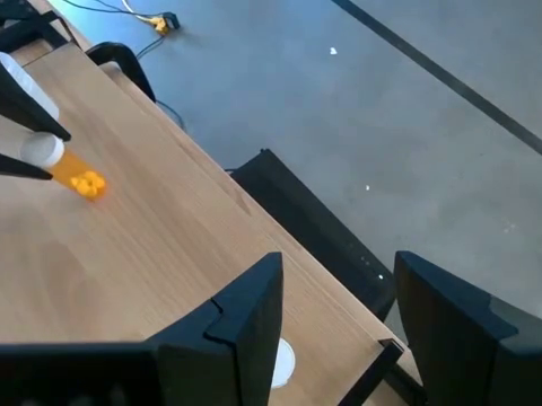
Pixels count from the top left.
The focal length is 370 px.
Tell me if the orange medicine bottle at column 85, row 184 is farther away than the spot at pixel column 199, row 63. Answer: no
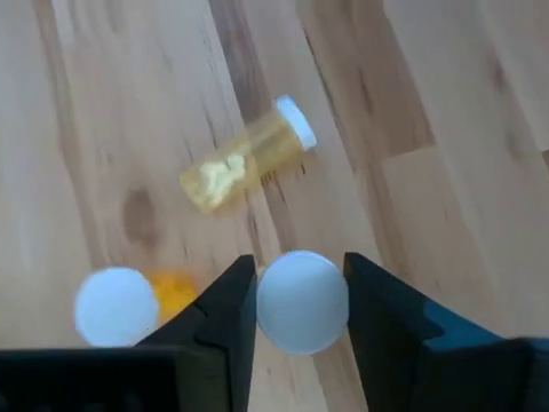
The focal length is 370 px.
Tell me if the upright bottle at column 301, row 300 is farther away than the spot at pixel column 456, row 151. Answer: no
